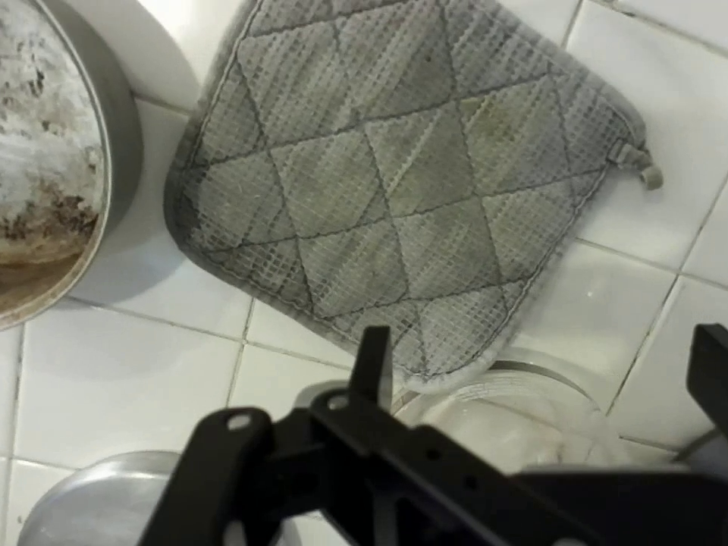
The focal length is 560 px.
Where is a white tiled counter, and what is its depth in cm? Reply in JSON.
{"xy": [141, 380], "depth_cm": 31.7}
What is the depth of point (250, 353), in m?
0.316
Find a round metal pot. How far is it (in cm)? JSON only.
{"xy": [23, 151], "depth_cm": 26.7}
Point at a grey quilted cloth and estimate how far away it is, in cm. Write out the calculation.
Pixel: (399, 174)
Opposite edges: (219, 50), (555, 269)
Span in pixels = sqrt((555 - 219)^2 + (269 - 50)^2) = 401 px
Real span: about 20.1 cm
Depth = focal length * real span / span in pixels = 560 * 20.1 / 401 = 28.1 cm
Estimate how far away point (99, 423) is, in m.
0.325
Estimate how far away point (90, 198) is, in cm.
27.9
